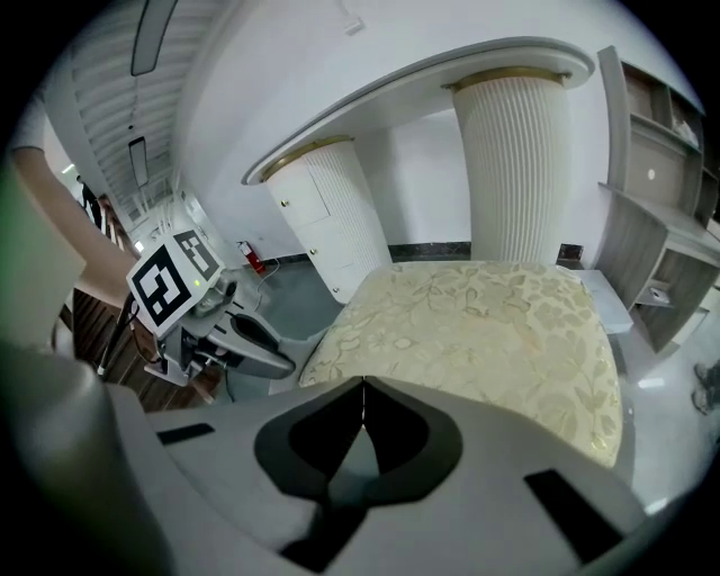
Roughly how far is the spot at pixel (397, 280) from the spot at pixel (342, 264) in the actual scene?
approx. 0.518 meters
Need depth of the spot at pixel (342, 264) from the camera.
approx. 0.736 meters
Depth to the spot at pixel (235, 268), please.
approx. 2.694 meters
Tell which is farther away: the spot at pixel (394, 318) or the spot at pixel (225, 160).
the spot at pixel (225, 160)
Need to know if the spot at pixel (306, 298) is further from the camera than the spot at pixel (262, 235). Yes or no?
no
